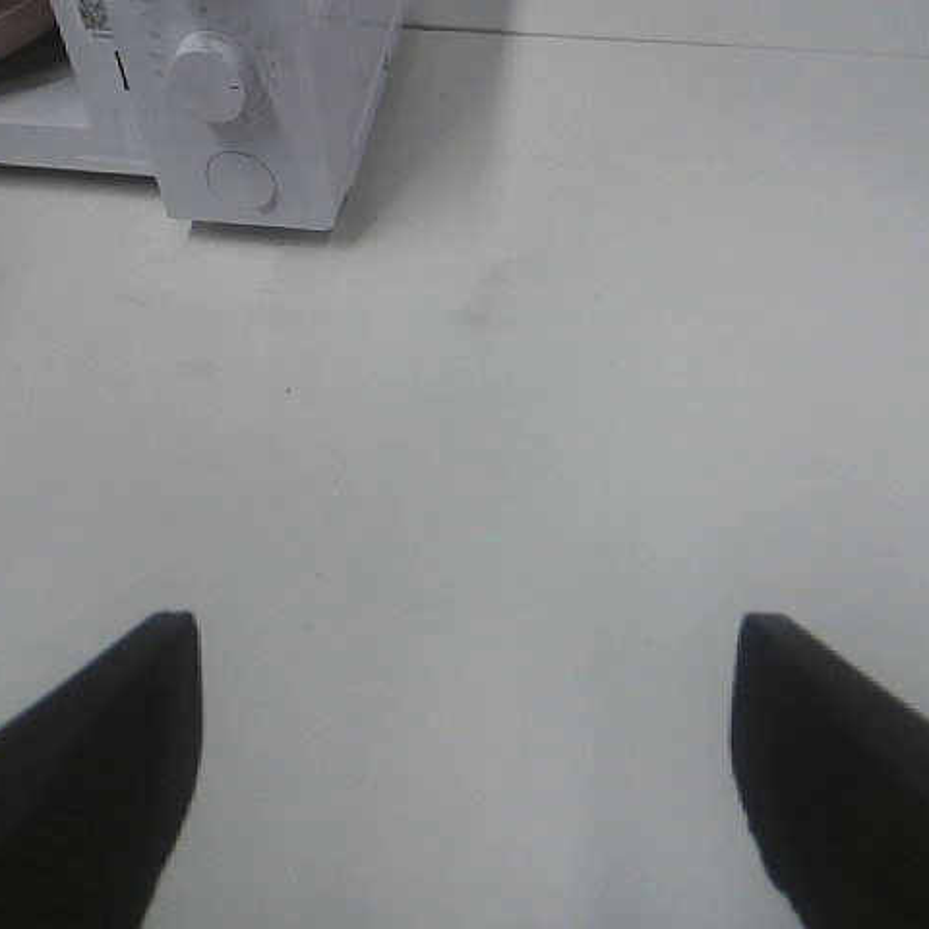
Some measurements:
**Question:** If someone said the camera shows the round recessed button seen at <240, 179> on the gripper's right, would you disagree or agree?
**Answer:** disagree

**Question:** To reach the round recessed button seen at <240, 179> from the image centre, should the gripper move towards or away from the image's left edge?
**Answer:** towards

